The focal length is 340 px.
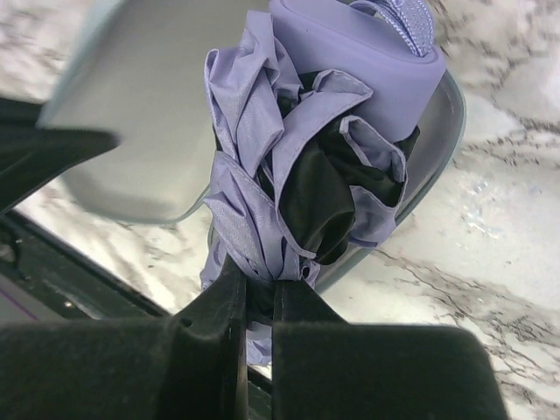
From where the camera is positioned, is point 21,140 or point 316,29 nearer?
point 316,29

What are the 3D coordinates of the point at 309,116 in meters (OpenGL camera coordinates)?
(0.006, 0.023, -0.082)

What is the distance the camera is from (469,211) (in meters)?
0.187

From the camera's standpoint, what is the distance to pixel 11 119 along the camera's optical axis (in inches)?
5.46

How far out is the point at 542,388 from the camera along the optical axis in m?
0.222

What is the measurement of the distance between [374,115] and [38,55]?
28.2cm

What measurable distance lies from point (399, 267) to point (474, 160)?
0.266 feet

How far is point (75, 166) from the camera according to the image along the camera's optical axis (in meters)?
0.187

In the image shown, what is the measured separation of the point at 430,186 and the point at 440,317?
0.095 metres

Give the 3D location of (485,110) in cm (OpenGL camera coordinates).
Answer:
(9.6, 4.8, -16.2)

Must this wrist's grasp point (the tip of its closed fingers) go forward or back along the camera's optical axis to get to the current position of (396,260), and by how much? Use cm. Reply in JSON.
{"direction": "forward", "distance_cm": 7.0}

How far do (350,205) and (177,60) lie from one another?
117 millimetres

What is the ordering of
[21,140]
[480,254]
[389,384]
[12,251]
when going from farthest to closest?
1. [12,251]
2. [480,254]
3. [21,140]
4. [389,384]

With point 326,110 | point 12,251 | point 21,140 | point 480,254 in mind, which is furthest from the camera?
point 12,251

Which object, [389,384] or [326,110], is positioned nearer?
[389,384]

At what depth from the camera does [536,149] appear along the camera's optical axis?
0.527ft

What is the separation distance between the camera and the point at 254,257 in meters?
0.098

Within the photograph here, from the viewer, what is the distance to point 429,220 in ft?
0.651

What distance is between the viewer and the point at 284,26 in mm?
91

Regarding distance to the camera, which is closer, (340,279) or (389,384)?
(389,384)

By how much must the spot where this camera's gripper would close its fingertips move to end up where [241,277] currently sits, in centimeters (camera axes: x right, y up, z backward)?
(-0.6, 0.0, 4.6)

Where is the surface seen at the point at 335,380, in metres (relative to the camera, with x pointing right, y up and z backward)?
(0.005, -0.015, -0.030)

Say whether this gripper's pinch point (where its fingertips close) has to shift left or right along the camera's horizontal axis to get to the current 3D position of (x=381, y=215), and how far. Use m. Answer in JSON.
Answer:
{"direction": "right", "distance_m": 0.036}

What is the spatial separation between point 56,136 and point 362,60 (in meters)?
0.137

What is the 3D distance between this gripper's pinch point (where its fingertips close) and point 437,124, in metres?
0.108

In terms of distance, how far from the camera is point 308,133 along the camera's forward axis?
81mm

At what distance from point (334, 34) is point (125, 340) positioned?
0.273 ft
